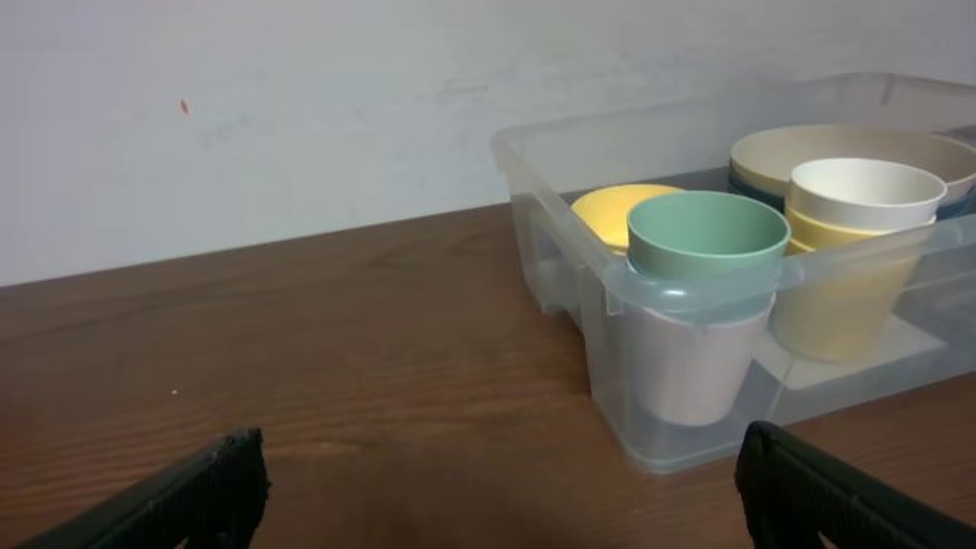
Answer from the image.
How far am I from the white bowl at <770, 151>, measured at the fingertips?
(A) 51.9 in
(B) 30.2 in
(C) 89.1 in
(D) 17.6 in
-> D
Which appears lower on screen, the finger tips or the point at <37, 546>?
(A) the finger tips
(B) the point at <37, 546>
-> B
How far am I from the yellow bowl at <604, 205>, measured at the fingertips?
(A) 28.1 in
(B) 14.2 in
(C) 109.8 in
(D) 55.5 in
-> B
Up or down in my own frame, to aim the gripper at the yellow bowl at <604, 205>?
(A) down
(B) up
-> A
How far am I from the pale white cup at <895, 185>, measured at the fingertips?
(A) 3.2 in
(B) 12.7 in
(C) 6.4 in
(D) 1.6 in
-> B
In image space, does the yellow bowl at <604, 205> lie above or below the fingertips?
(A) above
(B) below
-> A
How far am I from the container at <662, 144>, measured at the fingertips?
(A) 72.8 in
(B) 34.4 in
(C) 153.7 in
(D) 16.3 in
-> D
